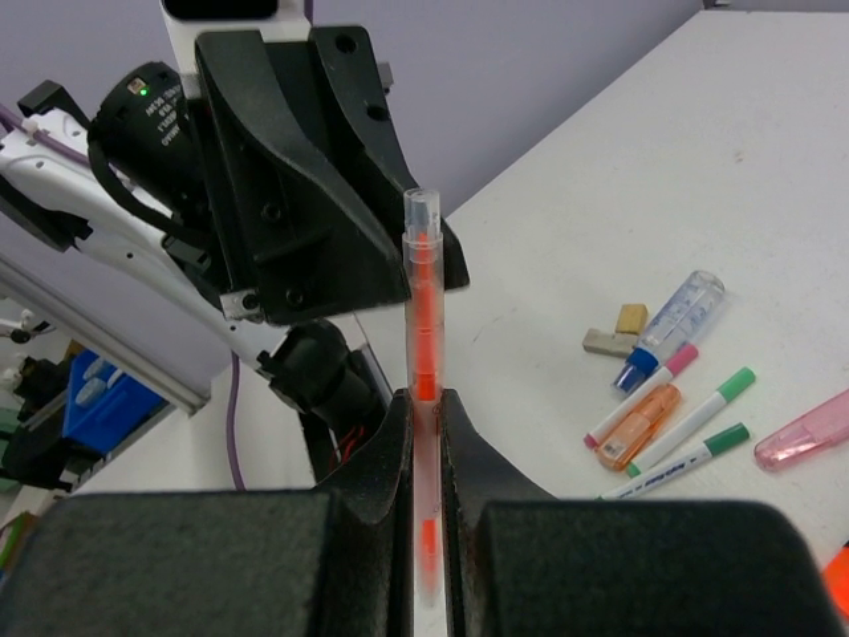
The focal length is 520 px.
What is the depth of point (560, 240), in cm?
62.7
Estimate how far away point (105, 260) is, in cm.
46.6
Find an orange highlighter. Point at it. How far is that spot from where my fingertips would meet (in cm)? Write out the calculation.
Where the fingertips would meet: pixel (430, 389), depth ≈ 14.9 cm
Orange highlighter: pixel (638, 427), depth ≈ 41.3 cm
Ahead = object depth − fingertip depth = 41.3 − 14.9 = 26.4 cm
Right of the fingertips ≈ 16.3 cm
Down from the fingertips ≈ 6.3 cm
Straight-line distance = √(ahead² + right² + down²) = √(26.4² + 16.3² + 6.3²) = 31.7 cm
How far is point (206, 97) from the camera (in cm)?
17.4
